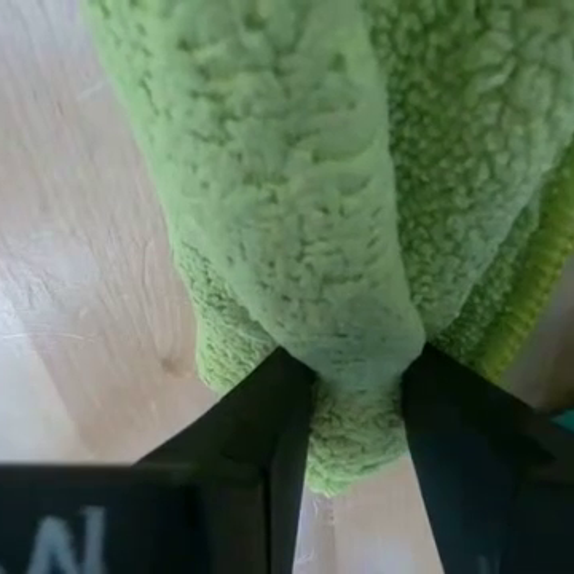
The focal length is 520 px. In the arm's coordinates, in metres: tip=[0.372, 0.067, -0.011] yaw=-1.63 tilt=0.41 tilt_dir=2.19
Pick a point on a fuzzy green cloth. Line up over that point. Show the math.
Fuzzy green cloth: pixel (381, 136)
Where the gripper would land: (358, 375)
Offset right in the image ~ 0.004 m
Offset up in the image ~ 0.055 m
Image right, in the arm's axes = (cos(yaw), sin(yaw)) = (cos(-1.63), sin(-1.63)) = (-0.059, -0.998)
Image up, in the arm's axes = (-sin(yaw), cos(yaw)) = (0.998, -0.059)
Move = offset right * image right + offset up * image up = 0.004 * (-0.059, -0.998) + 0.055 * (0.998, -0.059) = (0.055, -0.007) m
New position = tip + move = (0.372, 0.067) + (0.055, -0.007) = (0.427, 0.060) m
Length of the move = sqrt(0.055**2 + (-0.007)**2) = 0.055 m
Lined up before moving (within 0.02 m)? 0.055 >= 0.02, so no
